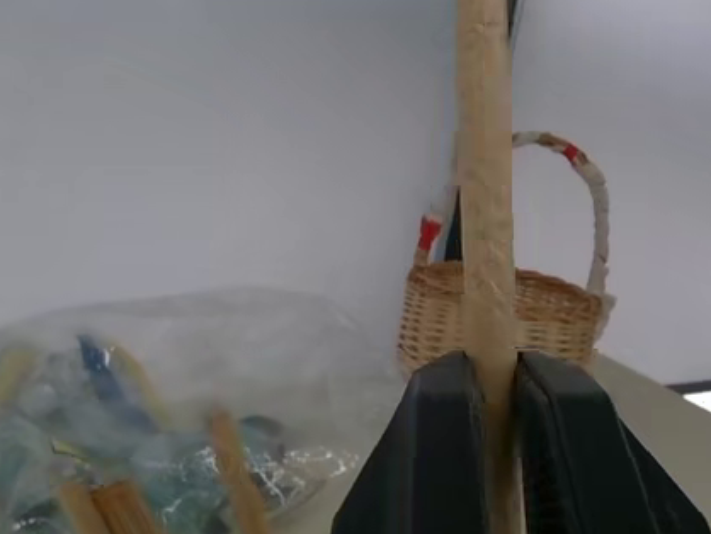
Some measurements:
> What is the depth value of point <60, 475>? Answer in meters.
0.395m
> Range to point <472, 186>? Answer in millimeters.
97mm
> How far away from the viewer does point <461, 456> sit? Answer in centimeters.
6.7cm
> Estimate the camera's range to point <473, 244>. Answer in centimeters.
9.6cm
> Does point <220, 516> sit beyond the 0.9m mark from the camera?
no
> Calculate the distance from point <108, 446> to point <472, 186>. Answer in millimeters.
389mm
